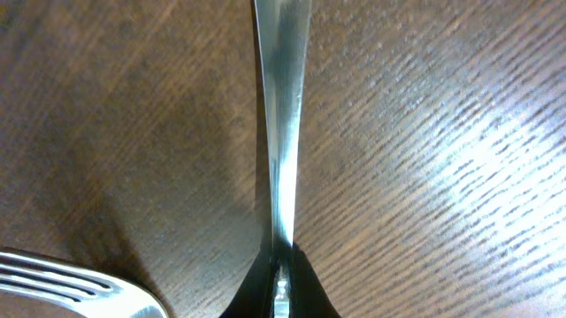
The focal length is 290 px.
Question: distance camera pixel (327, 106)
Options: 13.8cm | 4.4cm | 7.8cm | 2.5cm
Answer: 7.8cm

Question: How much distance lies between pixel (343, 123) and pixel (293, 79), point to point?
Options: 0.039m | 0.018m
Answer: 0.018m

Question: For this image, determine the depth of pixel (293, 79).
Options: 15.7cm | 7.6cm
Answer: 7.6cm

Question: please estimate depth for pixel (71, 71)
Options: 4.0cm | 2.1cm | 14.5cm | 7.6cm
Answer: 7.6cm

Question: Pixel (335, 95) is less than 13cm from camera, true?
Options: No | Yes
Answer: Yes

